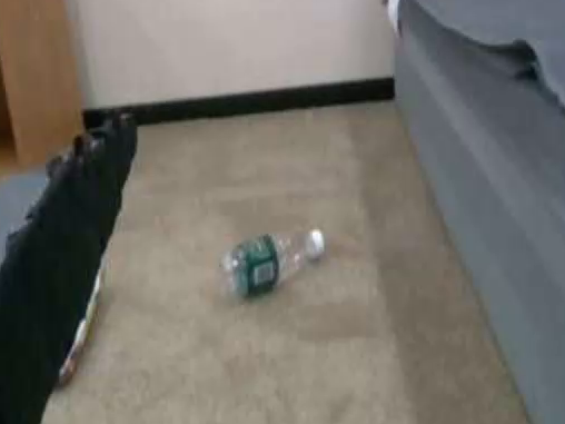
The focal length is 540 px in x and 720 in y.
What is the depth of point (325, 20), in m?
1.447
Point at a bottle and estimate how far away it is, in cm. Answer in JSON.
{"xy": [263, 262], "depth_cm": 83.9}
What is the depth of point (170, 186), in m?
1.169
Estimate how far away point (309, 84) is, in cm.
148.3
